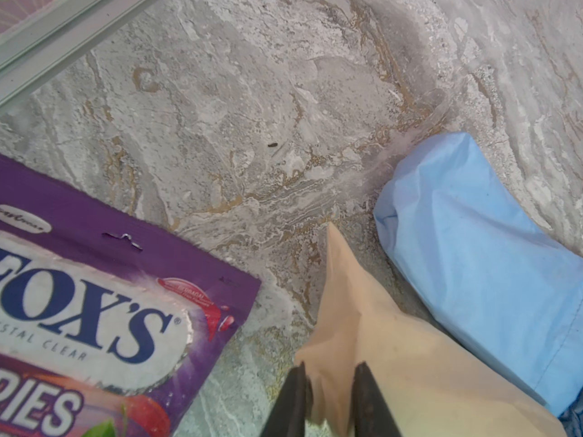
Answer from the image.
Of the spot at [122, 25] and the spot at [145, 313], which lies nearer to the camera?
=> the spot at [145, 313]
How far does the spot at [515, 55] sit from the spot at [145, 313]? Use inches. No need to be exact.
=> 11 in
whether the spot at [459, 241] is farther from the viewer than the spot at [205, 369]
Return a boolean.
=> true
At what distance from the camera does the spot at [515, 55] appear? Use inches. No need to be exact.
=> 8 in
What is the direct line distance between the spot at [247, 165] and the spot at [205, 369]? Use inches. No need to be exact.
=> 4 in
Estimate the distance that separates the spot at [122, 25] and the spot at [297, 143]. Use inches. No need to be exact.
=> 4 in
